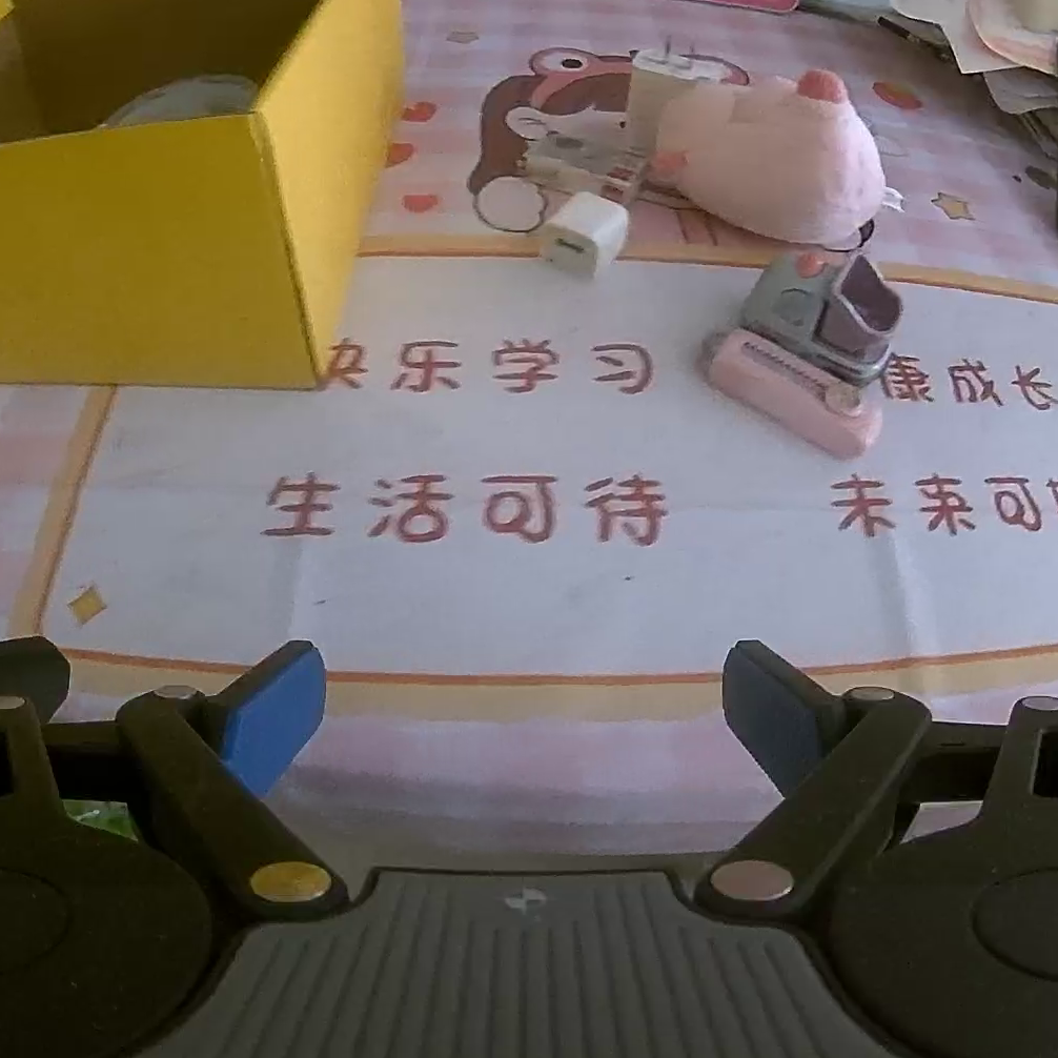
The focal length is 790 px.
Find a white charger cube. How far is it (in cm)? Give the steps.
Position in the image: (585, 238)
Endpoints: (548, 217), (621, 250)
Apparent span = √((621 − 548)² + (250 − 217)²) = 80 px
Real span ≈ 3.3 cm
Depth = focal length × real span / apparent span = 790 × 3.3 / 80 = 32.6 cm
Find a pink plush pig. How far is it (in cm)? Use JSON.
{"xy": [768, 155], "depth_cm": 30.4}
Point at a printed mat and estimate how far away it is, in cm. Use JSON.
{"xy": [651, 503], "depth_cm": 26.5}
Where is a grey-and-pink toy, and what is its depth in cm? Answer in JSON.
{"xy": [810, 354], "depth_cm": 28.7}
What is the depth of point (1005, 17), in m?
0.404
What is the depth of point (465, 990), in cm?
4.2
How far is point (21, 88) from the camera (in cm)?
36.0
